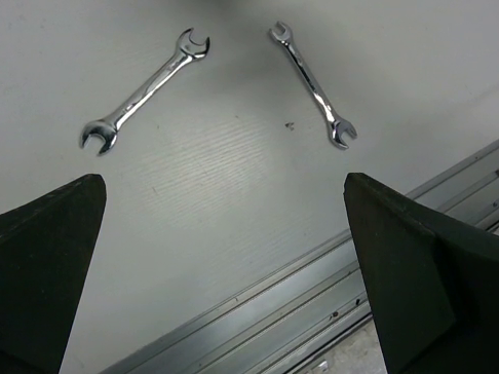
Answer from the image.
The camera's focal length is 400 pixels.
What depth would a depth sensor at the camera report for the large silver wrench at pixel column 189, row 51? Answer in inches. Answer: 15.4
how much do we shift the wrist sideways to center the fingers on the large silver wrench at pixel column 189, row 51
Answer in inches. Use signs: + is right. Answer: -1.7
